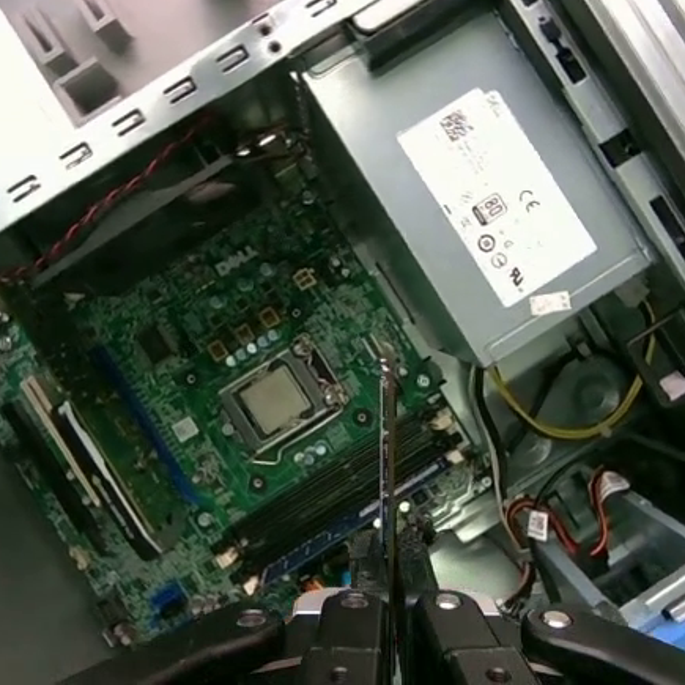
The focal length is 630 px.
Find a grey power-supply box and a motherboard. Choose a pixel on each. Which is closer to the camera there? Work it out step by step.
Grey power-supply box: at (503, 229), depth: about 24.0 cm
Motherboard: at (185, 421), depth: about 37.8 cm
Depths: 24.0 < 37.8
Closer: grey power-supply box
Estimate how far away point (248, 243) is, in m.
0.38
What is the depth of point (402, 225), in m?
0.24
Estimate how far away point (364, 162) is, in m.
0.24
